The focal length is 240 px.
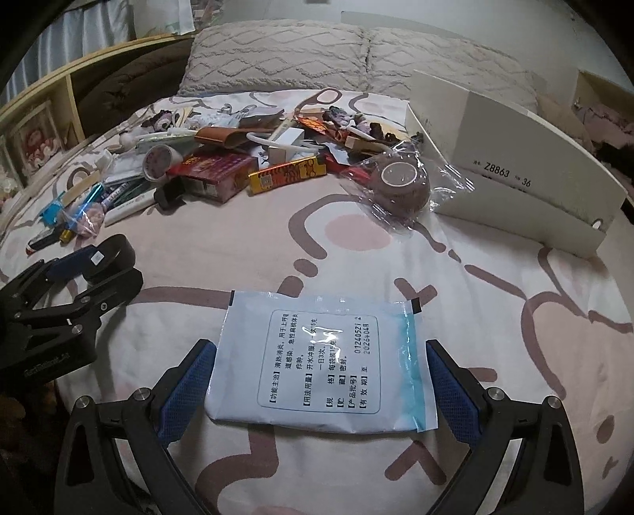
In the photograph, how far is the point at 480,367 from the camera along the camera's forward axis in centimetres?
9.8

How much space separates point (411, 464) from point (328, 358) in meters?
0.062

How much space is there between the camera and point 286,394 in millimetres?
91

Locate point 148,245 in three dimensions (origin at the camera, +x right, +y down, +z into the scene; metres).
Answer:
(-0.134, -0.022, 0.158)

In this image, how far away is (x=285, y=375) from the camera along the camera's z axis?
0.317ft

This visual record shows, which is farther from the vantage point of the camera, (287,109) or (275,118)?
(287,109)

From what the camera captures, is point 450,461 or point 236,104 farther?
point 236,104

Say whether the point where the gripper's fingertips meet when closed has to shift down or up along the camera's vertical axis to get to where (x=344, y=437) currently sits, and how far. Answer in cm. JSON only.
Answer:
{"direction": "down", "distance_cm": 3.2}

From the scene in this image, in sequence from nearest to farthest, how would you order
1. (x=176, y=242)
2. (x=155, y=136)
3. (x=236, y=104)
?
(x=176, y=242), (x=155, y=136), (x=236, y=104)

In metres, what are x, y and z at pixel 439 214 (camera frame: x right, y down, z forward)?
(0.107, -0.053, 0.196)

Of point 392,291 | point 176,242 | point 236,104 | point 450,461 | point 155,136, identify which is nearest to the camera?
point 450,461

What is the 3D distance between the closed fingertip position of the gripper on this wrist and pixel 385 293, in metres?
0.043

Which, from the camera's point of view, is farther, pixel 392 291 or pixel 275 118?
pixel 275 118

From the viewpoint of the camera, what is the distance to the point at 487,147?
0.463ft

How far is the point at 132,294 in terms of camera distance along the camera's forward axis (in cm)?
12.2

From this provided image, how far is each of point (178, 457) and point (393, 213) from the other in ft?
0.668

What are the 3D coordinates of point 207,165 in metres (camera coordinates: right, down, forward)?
(-0.107, -0.102, 0.200)

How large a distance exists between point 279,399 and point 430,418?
6.4 centimetres

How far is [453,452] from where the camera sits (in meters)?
0.075

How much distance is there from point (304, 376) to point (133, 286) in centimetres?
12.0

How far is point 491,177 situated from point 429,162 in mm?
57

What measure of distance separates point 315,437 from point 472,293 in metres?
0.121

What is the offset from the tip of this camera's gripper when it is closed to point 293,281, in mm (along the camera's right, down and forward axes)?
(-15, -32, 6)

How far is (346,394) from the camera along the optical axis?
91 mm

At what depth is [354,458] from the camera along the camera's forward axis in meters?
0.079

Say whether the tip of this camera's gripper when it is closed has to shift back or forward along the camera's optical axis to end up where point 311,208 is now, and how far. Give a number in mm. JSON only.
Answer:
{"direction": "forward", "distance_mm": 57}

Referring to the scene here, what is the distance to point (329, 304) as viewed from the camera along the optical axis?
121 mm
